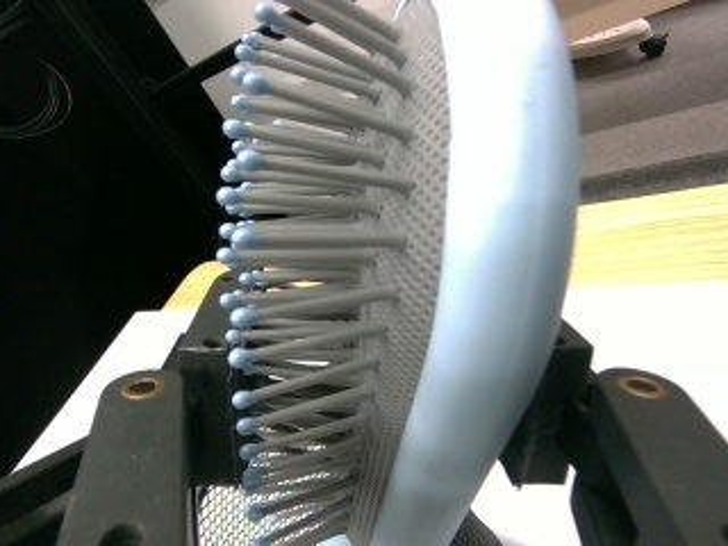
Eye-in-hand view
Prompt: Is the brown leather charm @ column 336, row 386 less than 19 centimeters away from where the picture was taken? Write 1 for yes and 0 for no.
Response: I can't see the brown leather charm here.

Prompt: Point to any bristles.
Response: column 315, row 260

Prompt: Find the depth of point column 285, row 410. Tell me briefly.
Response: Roughly 8.1 centimeters from the viewpoint.

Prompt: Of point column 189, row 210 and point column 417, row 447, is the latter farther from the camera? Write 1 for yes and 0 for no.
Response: 0

